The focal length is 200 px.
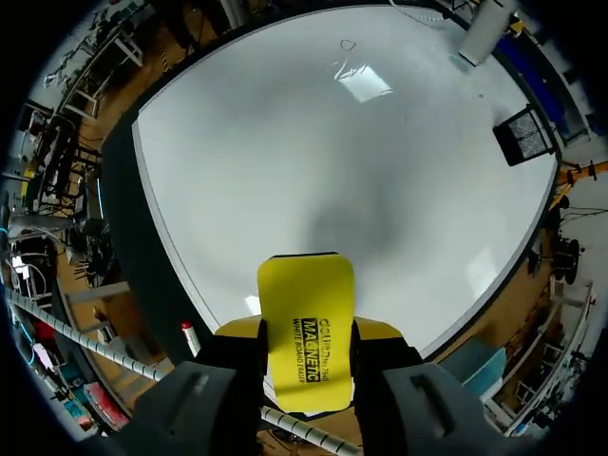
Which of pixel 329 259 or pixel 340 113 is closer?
pixel 329 259

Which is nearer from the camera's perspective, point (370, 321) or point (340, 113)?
point (370, 321)

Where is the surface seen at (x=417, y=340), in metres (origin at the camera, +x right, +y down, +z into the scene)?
(0.133, 0.132, 0.193)

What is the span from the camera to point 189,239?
209 mm

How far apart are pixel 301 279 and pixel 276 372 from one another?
0.056m

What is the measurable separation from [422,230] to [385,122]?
13.4 cm

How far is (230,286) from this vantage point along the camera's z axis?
20.5 cm

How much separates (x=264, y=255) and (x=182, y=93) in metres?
0.296

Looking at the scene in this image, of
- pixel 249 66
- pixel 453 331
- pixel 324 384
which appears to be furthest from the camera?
pixel 249 66

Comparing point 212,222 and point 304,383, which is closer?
point 304,383

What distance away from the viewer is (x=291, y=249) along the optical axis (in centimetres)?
20.3

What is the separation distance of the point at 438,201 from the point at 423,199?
22mm

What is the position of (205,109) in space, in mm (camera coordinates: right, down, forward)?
(-144, -171, 213)

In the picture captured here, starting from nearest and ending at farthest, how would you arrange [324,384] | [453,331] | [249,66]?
[324,384]
[453,331]
[249,66]

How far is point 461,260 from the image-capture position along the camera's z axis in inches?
7.58

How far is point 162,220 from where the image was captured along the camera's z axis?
21.2 centimetres

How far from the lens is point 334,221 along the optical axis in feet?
0.660

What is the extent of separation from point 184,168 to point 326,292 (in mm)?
233

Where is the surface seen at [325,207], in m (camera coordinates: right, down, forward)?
(0.017, -0.025, 0.202)

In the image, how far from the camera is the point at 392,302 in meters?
0.196

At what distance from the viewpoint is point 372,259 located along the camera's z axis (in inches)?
7.81

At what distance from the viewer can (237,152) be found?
0.684 feet

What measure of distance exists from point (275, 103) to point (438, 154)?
8.31 inches
